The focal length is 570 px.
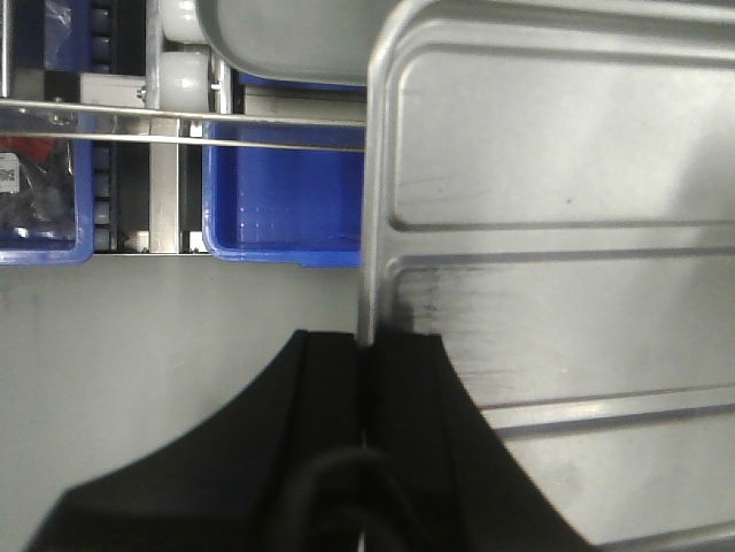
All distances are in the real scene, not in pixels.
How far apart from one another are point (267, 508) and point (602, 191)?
11.5cm

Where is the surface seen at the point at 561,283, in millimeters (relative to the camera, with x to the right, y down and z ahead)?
(53, 8, 145)

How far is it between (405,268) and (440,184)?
2.1cm

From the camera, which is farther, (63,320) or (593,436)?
(63,320)

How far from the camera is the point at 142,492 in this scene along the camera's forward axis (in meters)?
0.061

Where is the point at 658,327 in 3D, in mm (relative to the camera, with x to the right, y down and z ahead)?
(83, 21, 155)

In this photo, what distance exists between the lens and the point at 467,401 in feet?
0.308

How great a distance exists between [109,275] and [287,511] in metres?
0.935

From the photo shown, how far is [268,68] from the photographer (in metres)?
0.237

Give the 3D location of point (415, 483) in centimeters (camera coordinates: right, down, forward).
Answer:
(0.8, 2.9, 7.2)

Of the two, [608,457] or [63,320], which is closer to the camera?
[608,457]

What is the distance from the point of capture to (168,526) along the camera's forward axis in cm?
5.5

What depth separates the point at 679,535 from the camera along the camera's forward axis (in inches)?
6.85

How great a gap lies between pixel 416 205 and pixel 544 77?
0.043 m

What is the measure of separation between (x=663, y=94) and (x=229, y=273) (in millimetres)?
836

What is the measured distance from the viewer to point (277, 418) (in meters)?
0.084

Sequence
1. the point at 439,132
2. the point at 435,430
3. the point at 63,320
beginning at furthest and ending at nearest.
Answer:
1. the point at 63,320
2. the point at 439,132
3. the point at 435,430

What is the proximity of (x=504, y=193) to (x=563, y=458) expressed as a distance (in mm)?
76

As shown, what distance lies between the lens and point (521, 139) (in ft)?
0.445

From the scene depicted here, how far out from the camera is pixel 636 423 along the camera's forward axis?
0.528ft

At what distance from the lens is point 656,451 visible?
0.540 feet

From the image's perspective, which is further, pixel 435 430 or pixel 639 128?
pixel 639 128

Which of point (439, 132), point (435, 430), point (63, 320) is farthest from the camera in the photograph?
point (63, 320)
